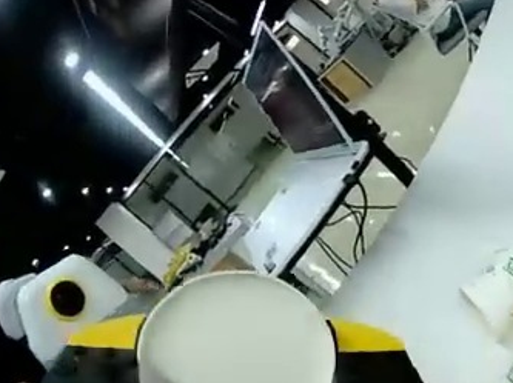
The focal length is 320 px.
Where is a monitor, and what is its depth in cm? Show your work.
Pixel: (282, 88)
Endpoints: (253, 48), (324, 148)
Size in pixels = √((324 − 253)² + (148 − 48)²) = 123 px
Actual size ≈ 22.4 cm
Distance = focal length × actual size / size in pixels = 320 × 22.4 / 123 = 58.3 cm
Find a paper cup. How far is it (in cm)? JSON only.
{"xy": [234, 349], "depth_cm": 7.8}
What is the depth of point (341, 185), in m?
0.46
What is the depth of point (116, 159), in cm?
476.8
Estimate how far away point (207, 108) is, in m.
5.10
